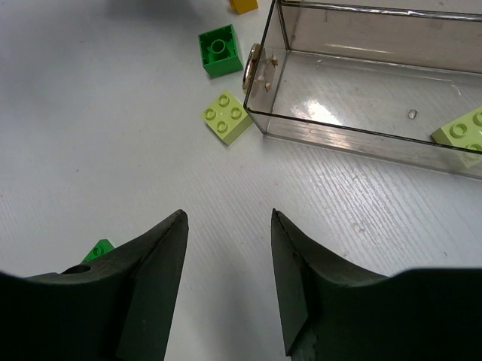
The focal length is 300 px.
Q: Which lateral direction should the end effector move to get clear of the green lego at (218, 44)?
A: Right
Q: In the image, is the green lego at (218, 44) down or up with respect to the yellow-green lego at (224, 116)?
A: Up
